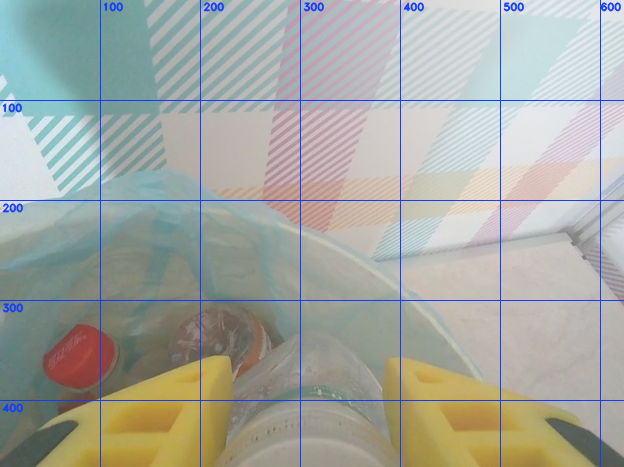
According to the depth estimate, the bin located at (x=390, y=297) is 17.1 cm from the camera.
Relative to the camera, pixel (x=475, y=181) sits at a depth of 48.1 cm.
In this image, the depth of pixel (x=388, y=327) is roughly 17.8 cm.
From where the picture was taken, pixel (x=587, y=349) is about 53.1 cm away.
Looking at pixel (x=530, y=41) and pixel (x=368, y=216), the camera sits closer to pixel (x=530, y=41).
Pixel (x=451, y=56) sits 31.5 cm from the camera.
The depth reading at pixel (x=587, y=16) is 32.0 cm.
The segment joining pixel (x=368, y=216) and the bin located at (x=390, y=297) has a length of 31.2 cm.
